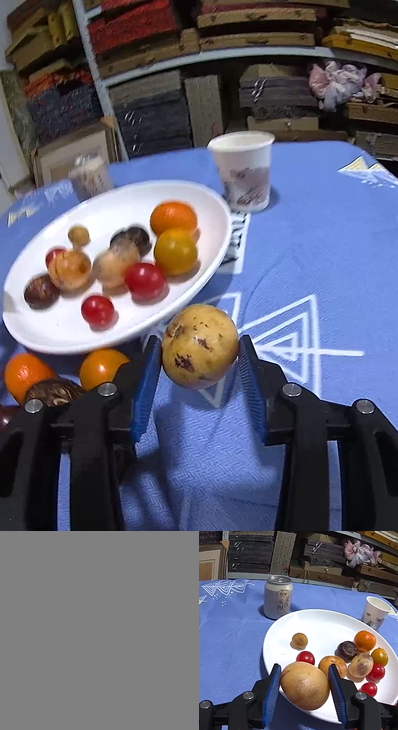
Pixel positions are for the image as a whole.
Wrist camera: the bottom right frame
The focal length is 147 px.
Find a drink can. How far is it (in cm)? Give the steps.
Location: (278, 600)
Endpoints: (264, 596), (291, 598)
Apparent size = √((291 - 264)² + (598 - 596)²) = 27 px
Actual size ≈ 6.1 cm
Depth = focal length × actual size / apparent size = 147 × 6.1 / 27 = 33.2 cm
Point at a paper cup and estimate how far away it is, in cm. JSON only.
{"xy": [375, 613], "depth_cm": 31.7}
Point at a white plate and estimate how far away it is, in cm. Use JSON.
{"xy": [323, 620], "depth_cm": 33.0}
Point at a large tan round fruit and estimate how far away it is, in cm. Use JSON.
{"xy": [305, 685], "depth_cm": 9.6}
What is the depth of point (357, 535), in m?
1.045
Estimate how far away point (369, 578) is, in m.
1.240
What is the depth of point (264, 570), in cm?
118.5
